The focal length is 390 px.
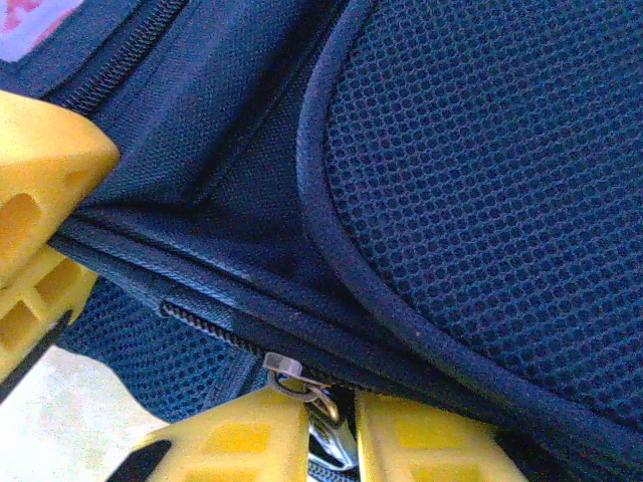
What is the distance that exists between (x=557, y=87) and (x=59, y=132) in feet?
0.319

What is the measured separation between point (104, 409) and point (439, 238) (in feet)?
0.664

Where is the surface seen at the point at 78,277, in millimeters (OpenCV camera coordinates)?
(-56, 8, 89)

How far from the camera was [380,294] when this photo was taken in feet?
0.216

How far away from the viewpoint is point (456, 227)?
0.069 metres

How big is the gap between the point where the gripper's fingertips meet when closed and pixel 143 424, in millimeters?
144

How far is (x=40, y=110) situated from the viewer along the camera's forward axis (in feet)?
0.256

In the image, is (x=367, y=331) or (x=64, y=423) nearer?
(x=367, y=331)

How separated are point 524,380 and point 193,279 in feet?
0.199

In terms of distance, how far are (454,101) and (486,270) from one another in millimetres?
35

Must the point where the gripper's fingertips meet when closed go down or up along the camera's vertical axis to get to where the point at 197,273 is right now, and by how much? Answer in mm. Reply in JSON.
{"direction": "up", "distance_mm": 30}

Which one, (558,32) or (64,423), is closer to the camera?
(558,32)

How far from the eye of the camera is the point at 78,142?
7.8 centimetres

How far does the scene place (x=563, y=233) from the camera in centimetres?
6.8

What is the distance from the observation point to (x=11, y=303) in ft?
0.239

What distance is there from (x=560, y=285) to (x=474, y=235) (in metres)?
0.016

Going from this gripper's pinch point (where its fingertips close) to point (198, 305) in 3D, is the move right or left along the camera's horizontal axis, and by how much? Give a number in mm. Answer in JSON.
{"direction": "left", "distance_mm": 26}

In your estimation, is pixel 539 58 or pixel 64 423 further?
pixel 64 423

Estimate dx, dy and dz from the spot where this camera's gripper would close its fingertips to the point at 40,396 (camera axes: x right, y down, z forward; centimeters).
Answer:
(-15.3, 4.6, 11.3)

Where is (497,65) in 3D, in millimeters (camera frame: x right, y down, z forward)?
(35, -35, 78)

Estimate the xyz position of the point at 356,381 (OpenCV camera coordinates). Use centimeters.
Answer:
(0.6, 2.5, 7.1)

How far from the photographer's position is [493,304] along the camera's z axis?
0.213 feet

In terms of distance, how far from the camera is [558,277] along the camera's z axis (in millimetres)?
65

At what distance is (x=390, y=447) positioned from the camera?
0.060 meters

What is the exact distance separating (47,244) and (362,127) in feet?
0.220
